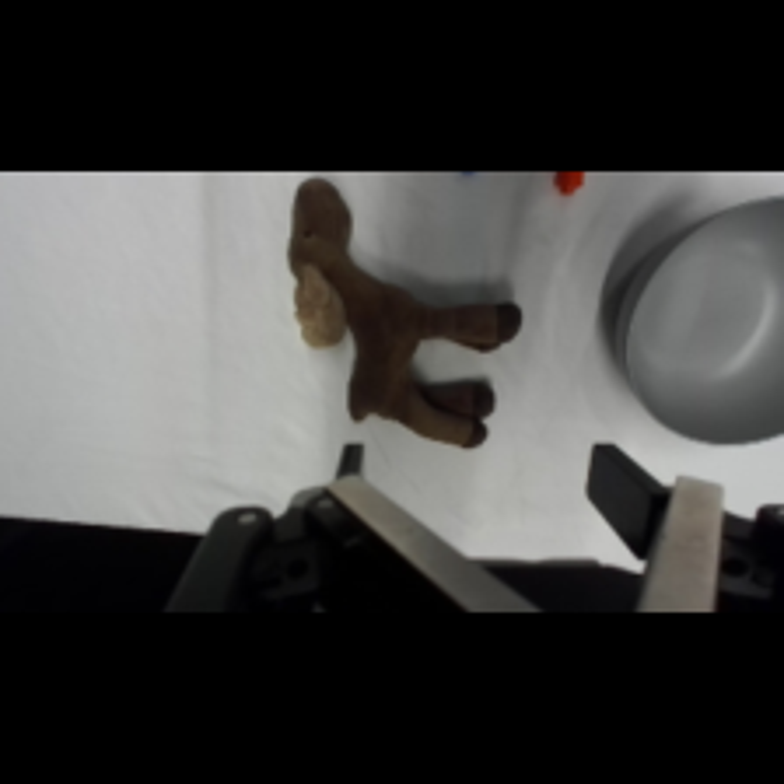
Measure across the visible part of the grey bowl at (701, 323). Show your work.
Actual span ≈ 16.4 cm
Edge pixels: (700, 225), (700, 439)
Span in the image = 439 − 225 = 214 px
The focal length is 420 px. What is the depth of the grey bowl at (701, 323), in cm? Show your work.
Depth = focal length × actual span ÷ span in the image = 420 × 16.4 ÷ 214 = 32.2 cm
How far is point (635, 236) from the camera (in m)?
0.332
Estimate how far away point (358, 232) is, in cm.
33.8
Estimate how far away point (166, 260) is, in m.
0.350
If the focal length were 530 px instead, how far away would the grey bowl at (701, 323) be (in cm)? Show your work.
Depth = focal length × actual span ÷ span in the image = 530 × 16.4 ÷ 214 = 40.6 cm
